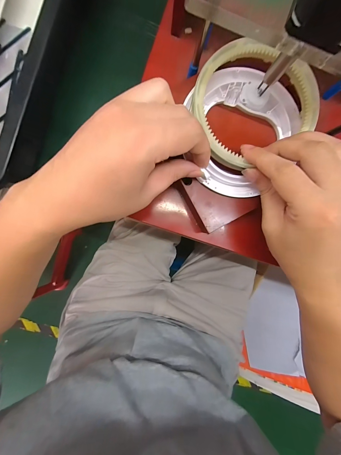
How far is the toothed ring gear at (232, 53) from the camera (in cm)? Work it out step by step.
Edge pixels: (201, 125), (308, 64)
Real size ≈ 12.2 cm
Size in pixels = √((308 − 201)² + (125 − 64)²) = 123 px
Focal length ≈ 210 px
Depth = focal length × real size ÷ size in pixels = 210 × 12.2 ÷ 123 = 20.8 cm
